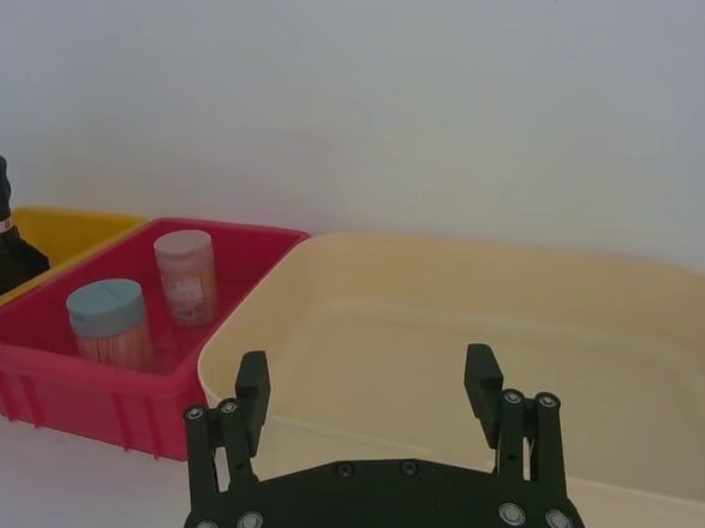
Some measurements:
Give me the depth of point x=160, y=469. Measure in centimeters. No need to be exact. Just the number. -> 30
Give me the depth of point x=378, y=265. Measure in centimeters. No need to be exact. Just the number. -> 46
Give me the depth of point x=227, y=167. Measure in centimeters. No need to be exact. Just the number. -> 48
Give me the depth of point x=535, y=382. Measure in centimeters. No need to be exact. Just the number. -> 37
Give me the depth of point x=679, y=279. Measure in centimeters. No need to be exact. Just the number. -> 39
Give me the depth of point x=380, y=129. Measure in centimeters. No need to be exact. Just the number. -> 43
